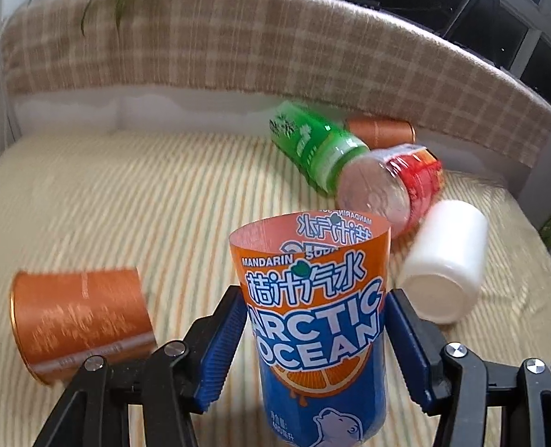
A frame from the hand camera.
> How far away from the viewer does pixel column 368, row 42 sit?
It's 28cm away.
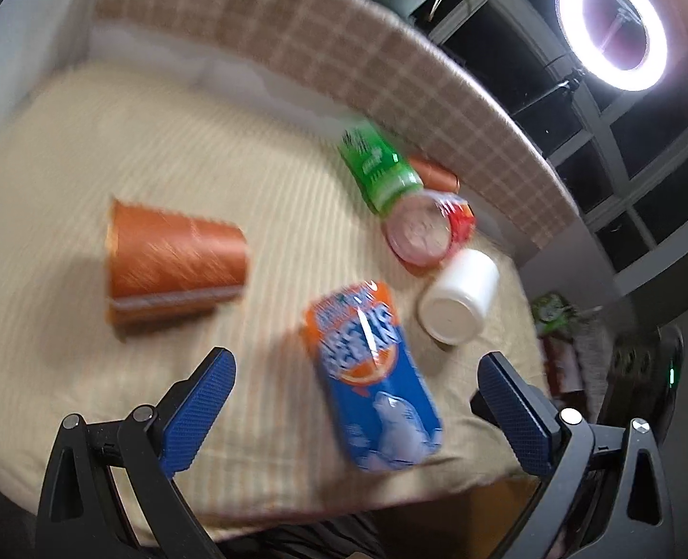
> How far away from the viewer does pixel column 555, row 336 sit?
It's 78cm away.
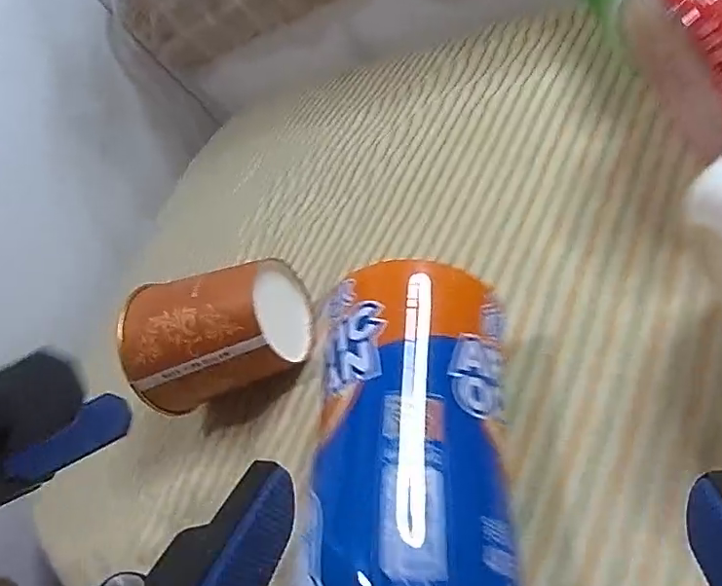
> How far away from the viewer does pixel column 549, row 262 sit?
It's 23cm away.
